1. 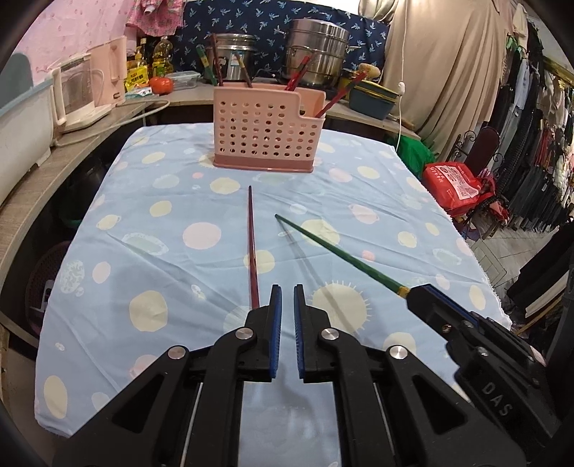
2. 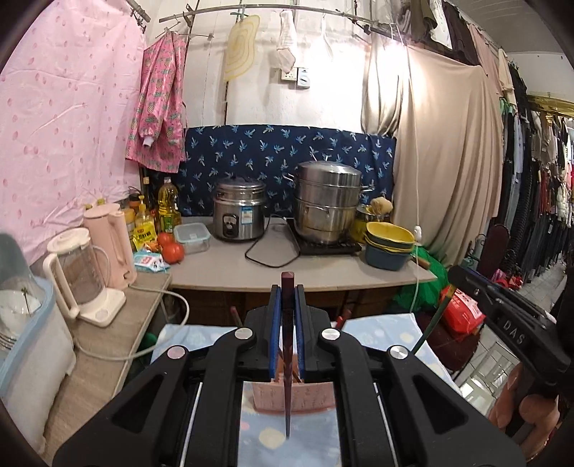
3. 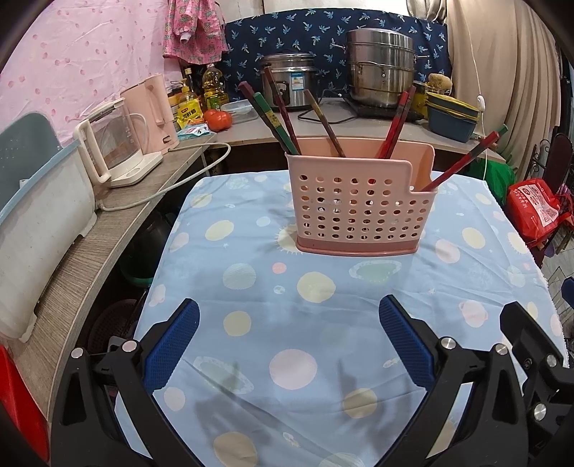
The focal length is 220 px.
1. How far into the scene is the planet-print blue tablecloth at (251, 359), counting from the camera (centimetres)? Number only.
21.1
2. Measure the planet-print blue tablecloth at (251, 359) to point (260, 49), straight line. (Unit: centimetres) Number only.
124.4
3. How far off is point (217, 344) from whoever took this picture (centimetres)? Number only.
22.6
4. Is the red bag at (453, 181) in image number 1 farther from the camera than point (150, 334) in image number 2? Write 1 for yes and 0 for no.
1
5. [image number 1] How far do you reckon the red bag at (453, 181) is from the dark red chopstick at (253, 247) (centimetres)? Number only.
112.1
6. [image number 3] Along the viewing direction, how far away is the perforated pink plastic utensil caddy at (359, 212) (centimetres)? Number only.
25.4
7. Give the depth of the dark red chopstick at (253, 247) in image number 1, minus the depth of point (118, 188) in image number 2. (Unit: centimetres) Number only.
-55.1
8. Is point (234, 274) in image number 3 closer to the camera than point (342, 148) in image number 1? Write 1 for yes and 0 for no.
1
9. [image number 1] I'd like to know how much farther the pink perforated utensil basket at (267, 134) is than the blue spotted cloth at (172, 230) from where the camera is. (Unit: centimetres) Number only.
8.0
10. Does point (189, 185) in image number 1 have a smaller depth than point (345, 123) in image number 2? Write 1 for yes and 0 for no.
1
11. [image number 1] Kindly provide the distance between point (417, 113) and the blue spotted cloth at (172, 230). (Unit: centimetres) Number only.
146.2
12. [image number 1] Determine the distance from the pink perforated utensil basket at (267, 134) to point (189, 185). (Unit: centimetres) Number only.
15.1
